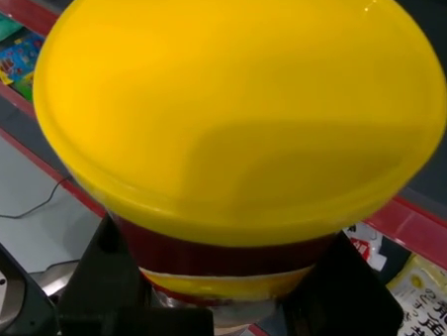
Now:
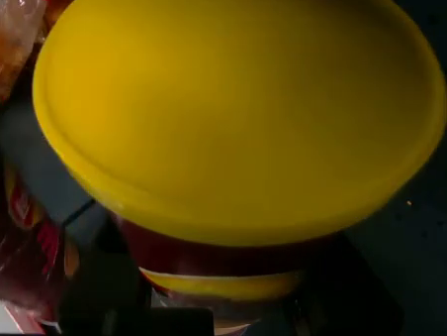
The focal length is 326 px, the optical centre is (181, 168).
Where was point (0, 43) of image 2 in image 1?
out of view
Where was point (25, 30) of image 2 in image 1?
out of view
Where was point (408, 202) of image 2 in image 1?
out of view
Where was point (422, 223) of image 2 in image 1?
out of view
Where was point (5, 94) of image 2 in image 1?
out of view
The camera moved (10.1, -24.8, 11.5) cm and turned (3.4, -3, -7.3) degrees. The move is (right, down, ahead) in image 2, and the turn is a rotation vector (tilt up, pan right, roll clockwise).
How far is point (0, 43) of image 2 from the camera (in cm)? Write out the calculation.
In image 1: out of view, so can't triangulate
Estimated depth ≈ 35.3 cm
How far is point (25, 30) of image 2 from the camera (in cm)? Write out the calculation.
In image 1: out of view, so can't triangulate
Estimated depth ≈ 35.6 cm
